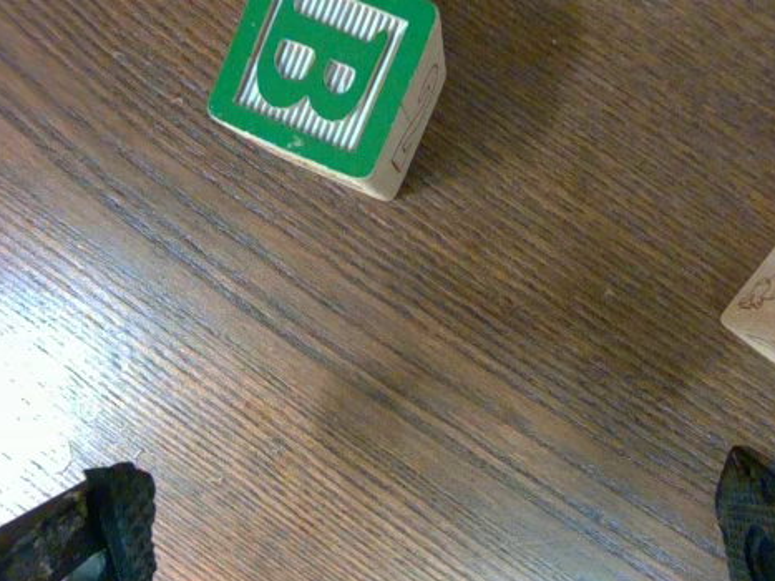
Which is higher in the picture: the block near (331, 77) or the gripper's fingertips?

The block near (331, 77)

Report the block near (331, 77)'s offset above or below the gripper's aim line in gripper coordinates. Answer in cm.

Up by 6.6 cm

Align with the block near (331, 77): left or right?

Left

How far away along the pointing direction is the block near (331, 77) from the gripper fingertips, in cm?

2.2 cm

